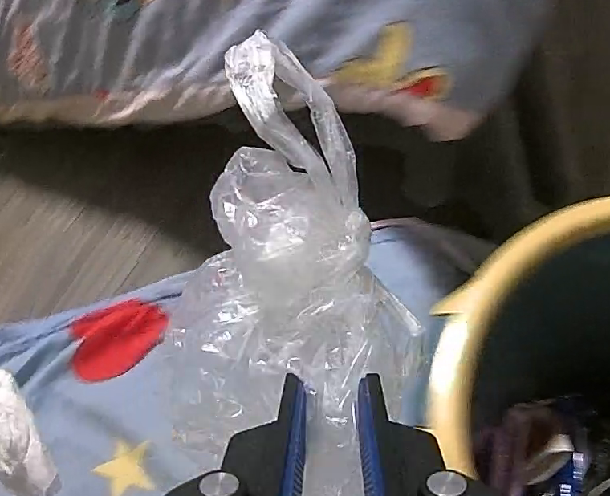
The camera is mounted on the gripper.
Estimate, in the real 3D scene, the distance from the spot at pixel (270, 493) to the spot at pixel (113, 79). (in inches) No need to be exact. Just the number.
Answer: 25
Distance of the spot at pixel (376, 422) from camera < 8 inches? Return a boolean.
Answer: True
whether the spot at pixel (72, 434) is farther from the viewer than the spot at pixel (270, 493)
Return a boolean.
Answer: True
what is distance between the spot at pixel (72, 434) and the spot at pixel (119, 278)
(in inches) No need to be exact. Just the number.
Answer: 18
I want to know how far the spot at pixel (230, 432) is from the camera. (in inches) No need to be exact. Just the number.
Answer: 5
